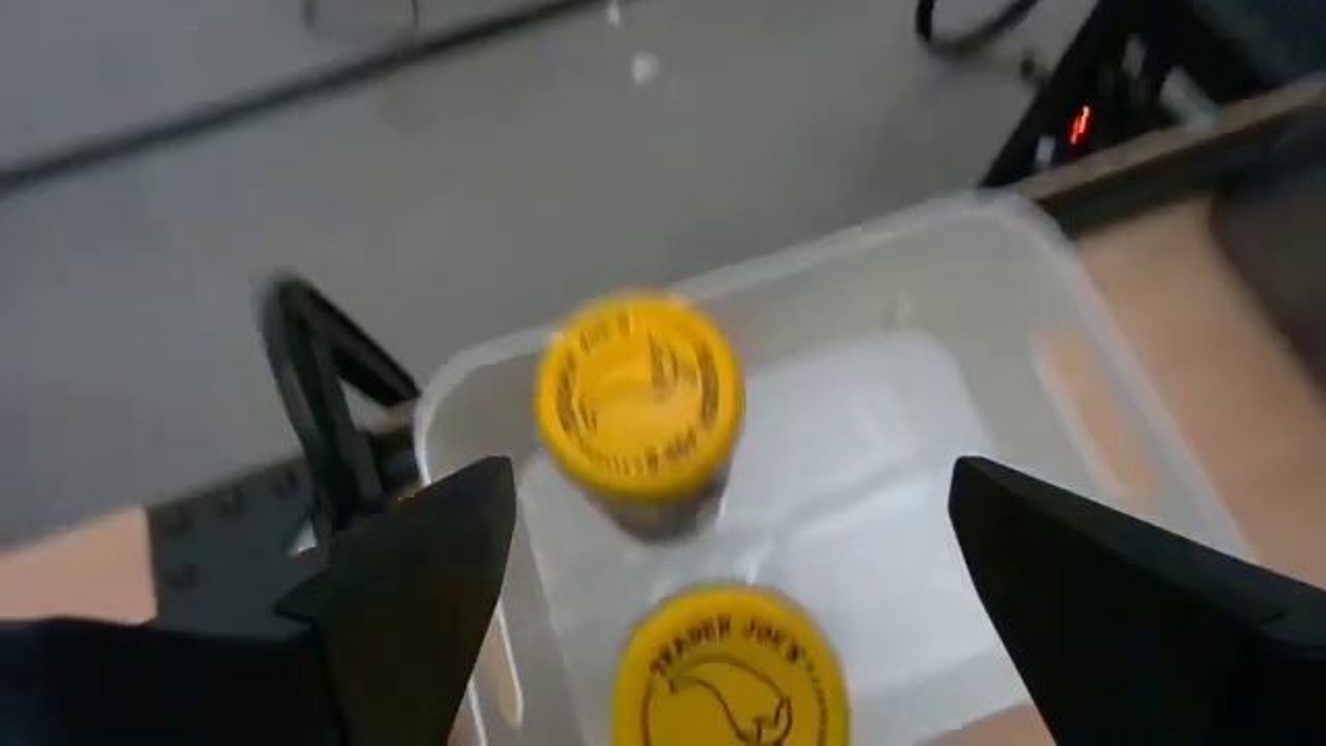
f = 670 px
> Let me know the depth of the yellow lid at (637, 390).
Roughly 155 mm.
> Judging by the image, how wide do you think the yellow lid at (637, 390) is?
I'd put it at 48 mm.
